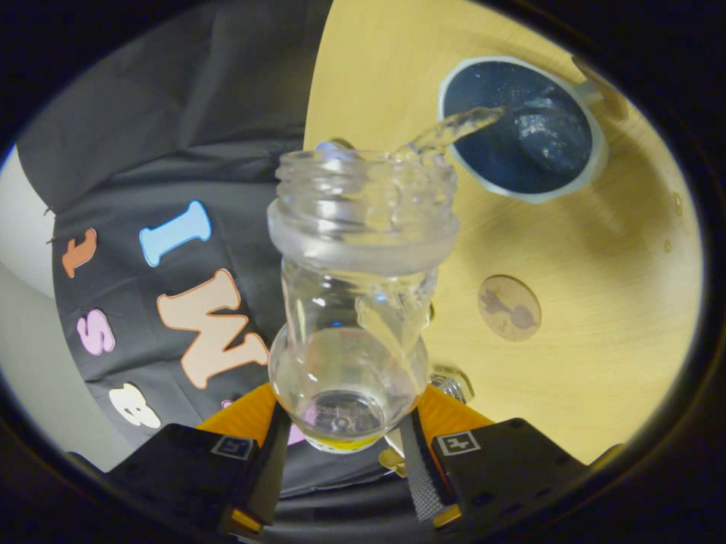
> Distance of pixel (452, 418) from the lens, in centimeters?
8.6
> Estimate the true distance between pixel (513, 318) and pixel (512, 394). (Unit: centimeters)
15.5
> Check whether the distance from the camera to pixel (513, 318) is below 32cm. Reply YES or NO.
YES
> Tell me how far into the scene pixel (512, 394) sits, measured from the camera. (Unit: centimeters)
26.9
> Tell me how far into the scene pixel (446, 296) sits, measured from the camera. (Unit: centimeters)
34.4
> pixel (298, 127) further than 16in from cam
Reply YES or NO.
YES
